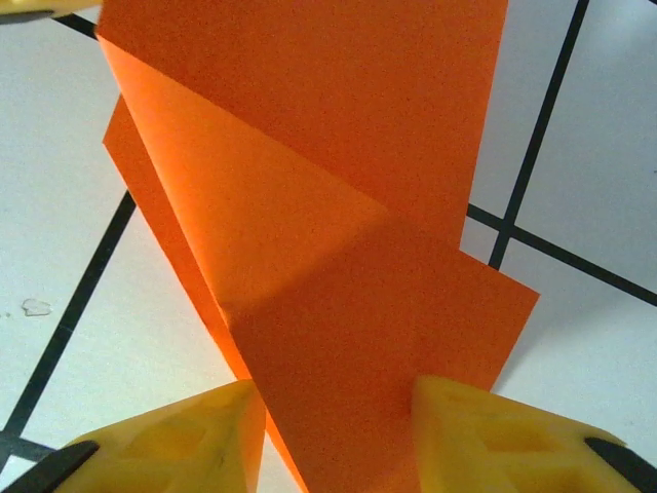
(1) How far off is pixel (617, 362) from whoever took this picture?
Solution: 12 centimeters
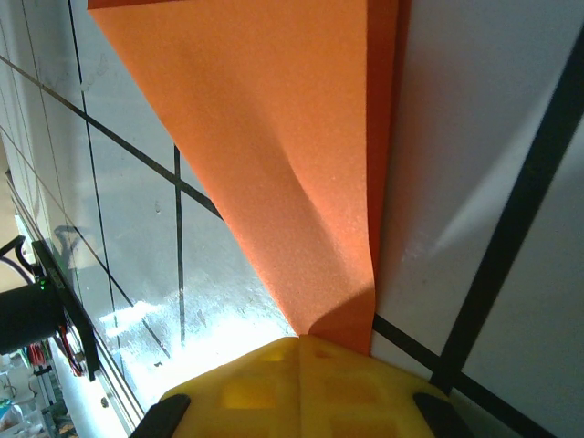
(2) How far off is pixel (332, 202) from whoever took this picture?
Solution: 7 centimeters
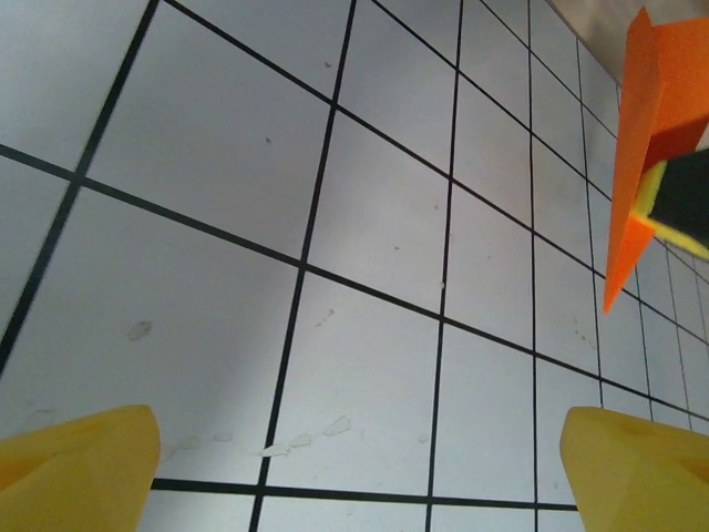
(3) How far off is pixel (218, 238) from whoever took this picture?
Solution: 19 centimeters
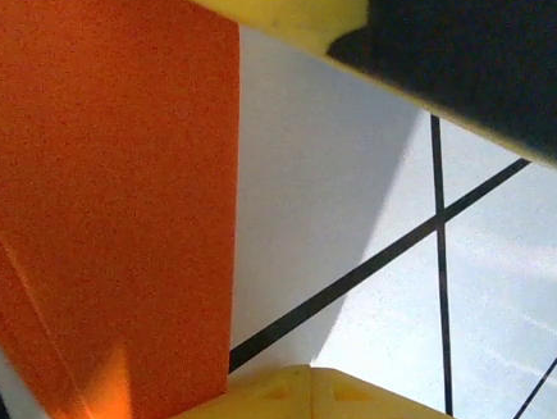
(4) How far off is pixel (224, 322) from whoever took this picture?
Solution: 8 centimeters
